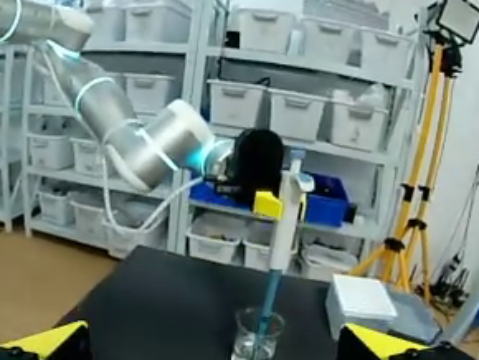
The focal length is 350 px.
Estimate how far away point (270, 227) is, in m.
2.247
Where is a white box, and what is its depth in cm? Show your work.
Position in the image: (296, 118)
Opposite edges: (272, 112), (321, 119)
Span in the image = √((321 - 272)² + (119 - 112)²) = 49 px
Real span ≈ 24.7 cm
Depth = focal length · real span / span in the image = 350 · 24.7 / 49 = 176.4 cm
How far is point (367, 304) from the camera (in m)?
0.544
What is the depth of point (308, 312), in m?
0.621
